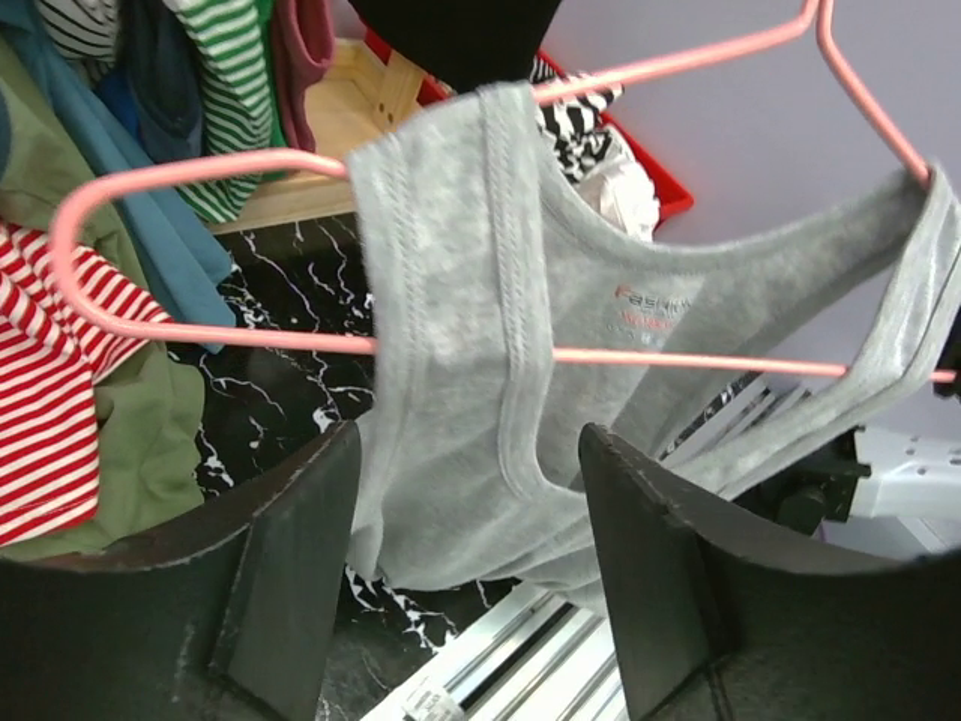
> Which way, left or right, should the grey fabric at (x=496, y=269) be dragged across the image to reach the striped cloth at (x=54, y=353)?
left
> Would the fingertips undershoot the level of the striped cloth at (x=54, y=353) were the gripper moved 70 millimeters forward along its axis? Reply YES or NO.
YES
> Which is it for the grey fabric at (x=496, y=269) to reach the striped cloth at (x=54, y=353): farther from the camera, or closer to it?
farther
